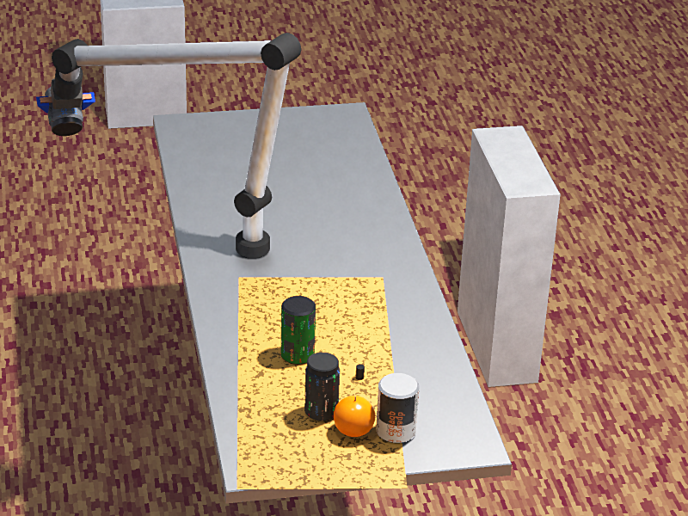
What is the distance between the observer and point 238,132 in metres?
4.110

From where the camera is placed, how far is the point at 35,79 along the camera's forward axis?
6.034 m

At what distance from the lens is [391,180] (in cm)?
394.8

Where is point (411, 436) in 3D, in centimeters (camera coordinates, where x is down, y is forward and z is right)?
(32.5, 317.0, 12.3)

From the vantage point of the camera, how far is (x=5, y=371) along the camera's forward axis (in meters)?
4.651

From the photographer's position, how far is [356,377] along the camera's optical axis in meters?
3.324

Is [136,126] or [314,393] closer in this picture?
[314,393]

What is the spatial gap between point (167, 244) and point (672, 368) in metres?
1.528

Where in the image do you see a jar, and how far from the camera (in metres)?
[322, 386], 3.164 metres

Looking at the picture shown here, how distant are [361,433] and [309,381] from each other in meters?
0.134

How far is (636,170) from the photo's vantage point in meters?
5.642

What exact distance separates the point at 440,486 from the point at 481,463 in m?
1.204

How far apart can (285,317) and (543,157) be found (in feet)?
8.351

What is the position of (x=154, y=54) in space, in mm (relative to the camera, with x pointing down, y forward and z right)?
(-408, 3491, -380)

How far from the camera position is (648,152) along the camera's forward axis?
5.743 m

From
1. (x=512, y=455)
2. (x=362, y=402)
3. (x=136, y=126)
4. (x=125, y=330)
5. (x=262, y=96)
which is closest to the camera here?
(x=362, y=402)

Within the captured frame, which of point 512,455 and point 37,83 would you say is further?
point 37,83

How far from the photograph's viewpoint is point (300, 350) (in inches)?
131.29
